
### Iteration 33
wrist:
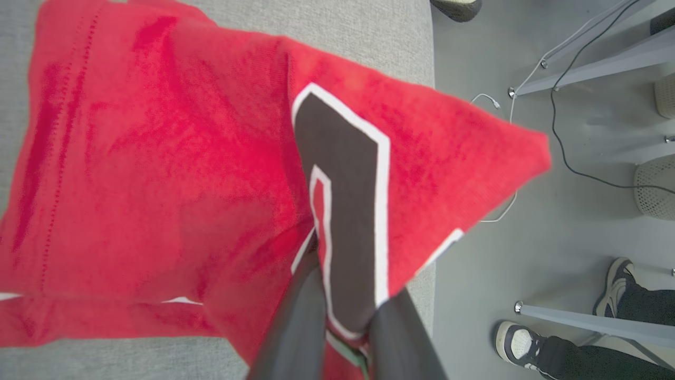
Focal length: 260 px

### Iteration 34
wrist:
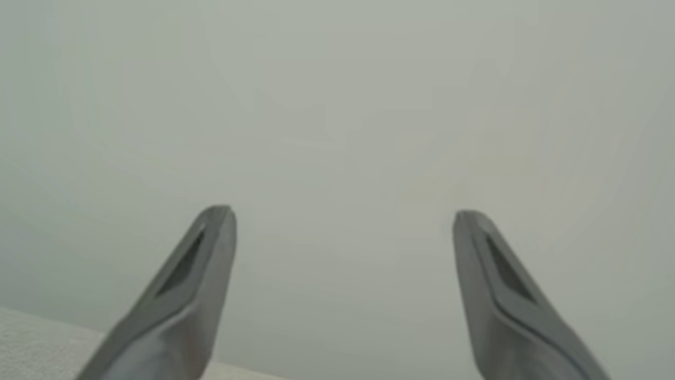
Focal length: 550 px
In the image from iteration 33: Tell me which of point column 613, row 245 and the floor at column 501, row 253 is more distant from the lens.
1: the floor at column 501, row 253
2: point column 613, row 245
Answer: 2: point column 613, row 245
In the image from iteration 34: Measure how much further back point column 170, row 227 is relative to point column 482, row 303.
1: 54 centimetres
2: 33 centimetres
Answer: 1: 54 centimetres
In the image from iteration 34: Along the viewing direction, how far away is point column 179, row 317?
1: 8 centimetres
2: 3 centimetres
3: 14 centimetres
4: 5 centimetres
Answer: 1: 8 centimetres
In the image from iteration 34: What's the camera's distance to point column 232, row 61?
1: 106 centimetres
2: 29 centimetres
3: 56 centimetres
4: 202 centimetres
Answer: 3: 56 centimetres
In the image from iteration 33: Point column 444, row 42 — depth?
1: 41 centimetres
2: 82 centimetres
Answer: 2: 82 centimetres
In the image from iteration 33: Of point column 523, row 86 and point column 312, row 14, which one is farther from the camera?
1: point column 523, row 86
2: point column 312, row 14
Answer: 1: point column 523, row 86
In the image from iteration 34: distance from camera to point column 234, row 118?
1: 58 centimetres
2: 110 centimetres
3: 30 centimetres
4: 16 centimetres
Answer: 1: 58 centimetres
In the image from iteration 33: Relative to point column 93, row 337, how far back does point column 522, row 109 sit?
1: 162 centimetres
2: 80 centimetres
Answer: 2: 80 centimetres
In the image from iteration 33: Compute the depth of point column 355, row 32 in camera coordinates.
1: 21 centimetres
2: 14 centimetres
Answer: 1: 21 centimetres
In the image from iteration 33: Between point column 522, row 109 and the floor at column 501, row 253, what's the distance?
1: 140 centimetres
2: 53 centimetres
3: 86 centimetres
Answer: 2: 53 centimetres
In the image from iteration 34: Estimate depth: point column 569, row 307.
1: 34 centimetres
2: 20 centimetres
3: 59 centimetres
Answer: 3: 59 centimetres
